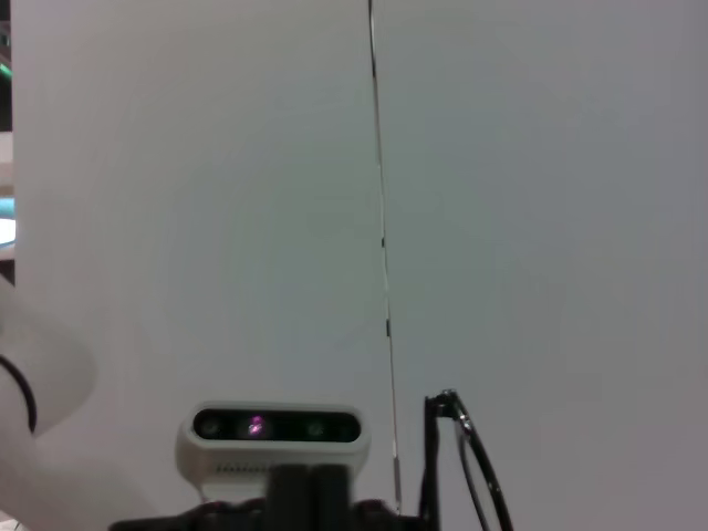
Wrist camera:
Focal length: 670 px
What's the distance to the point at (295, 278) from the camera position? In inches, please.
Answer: Around 29.1in.
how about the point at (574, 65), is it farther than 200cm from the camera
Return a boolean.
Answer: False
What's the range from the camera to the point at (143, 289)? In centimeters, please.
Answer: Approximately 72.6cm.
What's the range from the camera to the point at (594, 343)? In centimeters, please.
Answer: It's 76.1cm away.
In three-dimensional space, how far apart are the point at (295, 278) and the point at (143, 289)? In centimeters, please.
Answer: roughly 16.4cm
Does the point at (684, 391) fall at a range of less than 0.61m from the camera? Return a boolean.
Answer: False
